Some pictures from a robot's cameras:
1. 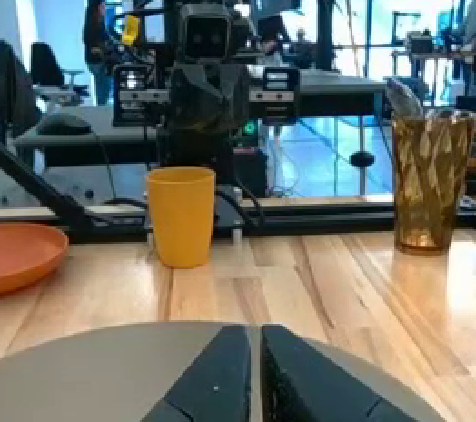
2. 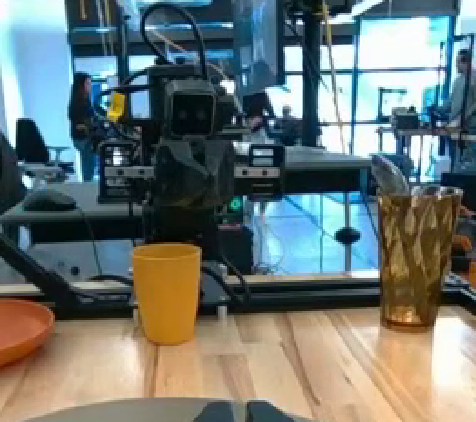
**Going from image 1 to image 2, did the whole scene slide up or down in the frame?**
down

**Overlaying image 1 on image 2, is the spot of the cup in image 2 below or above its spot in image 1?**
below

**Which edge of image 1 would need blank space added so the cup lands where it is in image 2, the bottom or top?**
top

